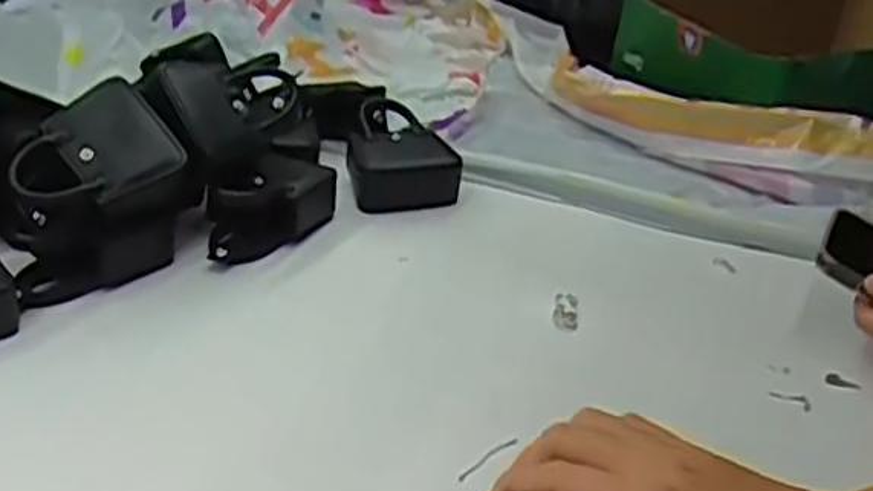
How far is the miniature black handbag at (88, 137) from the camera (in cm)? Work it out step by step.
Edges: (10, 164), (186, 163)
Actual span ≈ 10.6 cm
Span in the image = √((186 − 10)² + (164 − 163)²) = 176 px
Focal length ≈ 930 px
Depth = focal length × actual span ÷ span in the image = 930 × 10.6 ÷ 176 = 56.0 cm
